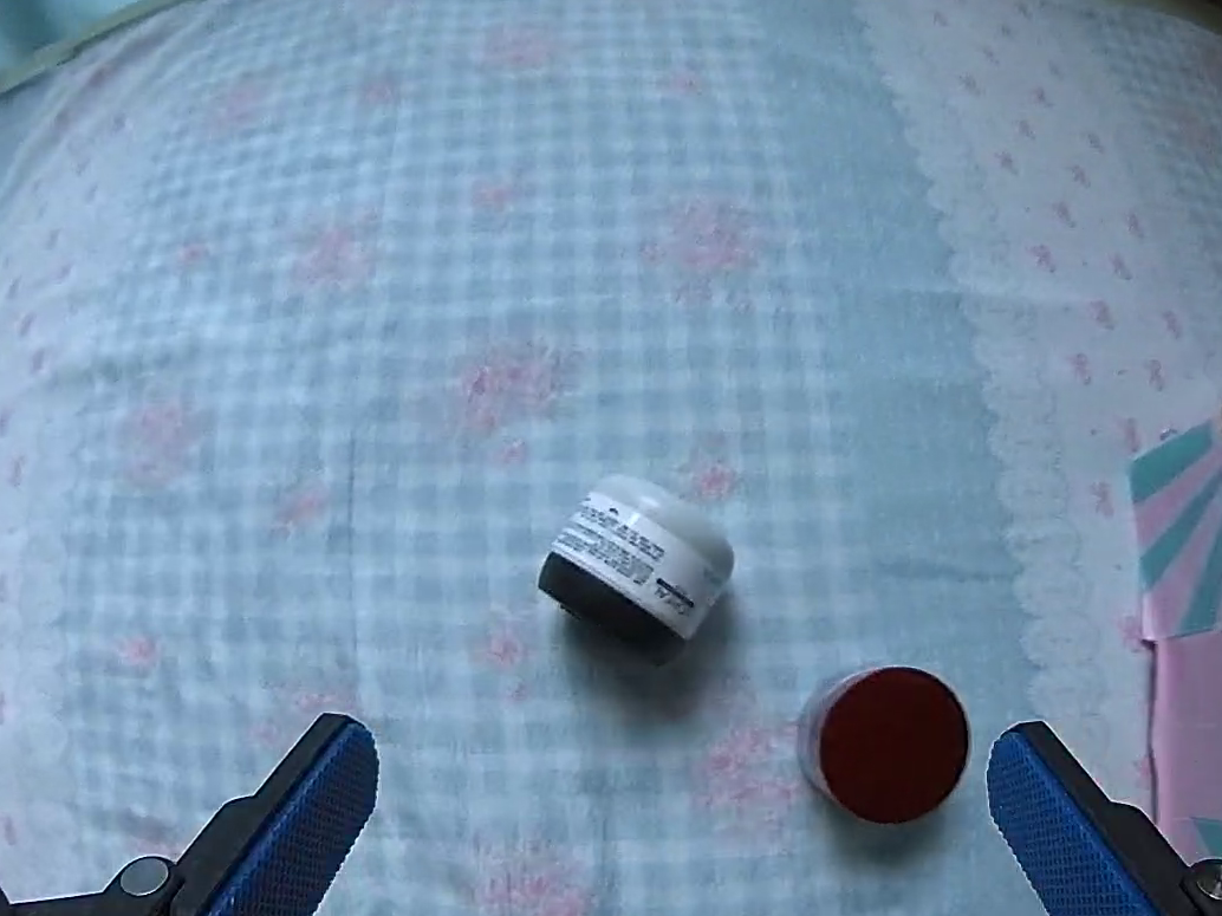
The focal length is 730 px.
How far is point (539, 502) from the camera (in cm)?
25.6
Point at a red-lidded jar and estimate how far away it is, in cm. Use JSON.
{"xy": [883, 762], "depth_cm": 20.9}
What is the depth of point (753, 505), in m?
0.261
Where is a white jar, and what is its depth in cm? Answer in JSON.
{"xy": [637, 570], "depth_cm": 20.7}
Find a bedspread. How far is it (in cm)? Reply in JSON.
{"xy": [403, 292], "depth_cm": 27.3}
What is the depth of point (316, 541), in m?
0.247
